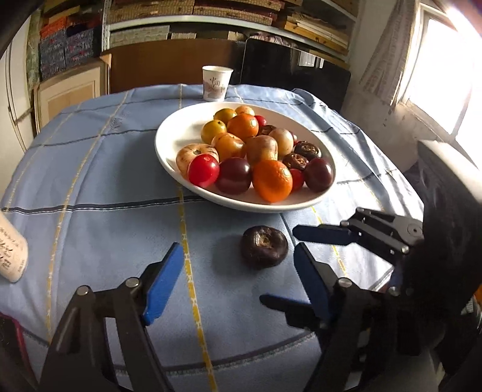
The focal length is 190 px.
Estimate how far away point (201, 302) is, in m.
0.131
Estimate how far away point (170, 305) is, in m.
0.124
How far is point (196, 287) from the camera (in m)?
0.139
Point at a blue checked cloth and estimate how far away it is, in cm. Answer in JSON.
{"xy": [92, 200], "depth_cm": 16.9}
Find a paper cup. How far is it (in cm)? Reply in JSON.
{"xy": [216, 77], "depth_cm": 34.5}
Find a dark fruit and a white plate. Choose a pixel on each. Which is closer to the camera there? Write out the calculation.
Dark fruit: pixel (263, 244), depth ≈ 15.3 cm
White plate: pixel (179, 130), depth ≈ 25.0 cm
Depths: 15.3 < 25.0
Closer: dark fruit
